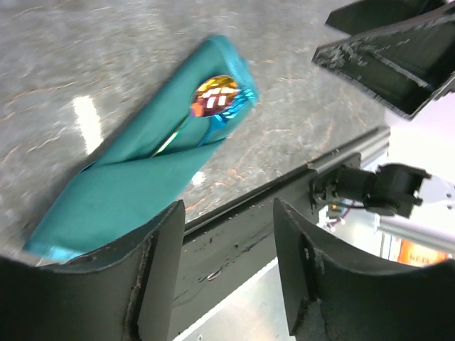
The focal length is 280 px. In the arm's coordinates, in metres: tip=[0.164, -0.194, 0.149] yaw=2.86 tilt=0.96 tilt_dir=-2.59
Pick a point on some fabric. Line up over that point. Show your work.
Fabric: pixel (116, 195)
Spot straight below the gripper: (129, 171)
Gap right in the image ≈ -0.013 m
Gap up in the image ≈ -0.018 m
Image right, in the arm's axes = (cos(yaw), sin(yaw)) = (cos(2.86), sin(2.86)) = (-0.961, 0.278)
Image up, in the arm's axes = (-sin(yaw), cos(yaw)) = (-0.278, -0.961)
Move = gap right · image right + gap up · image up = -0.013 · (-0.961, 0.278) + (-0.018) · (-0.278, -0.961) = (0.017, 0.014) m
Target = tip + move = (0.164, -0.194) + (0.017, 0.014) = (0.181, -0.180) m
Length of the move = √(0.017² + 0.014²) = 0.022 m
Lined up already (within 0.02 m)? 0.022 ≥ 0.02, so no
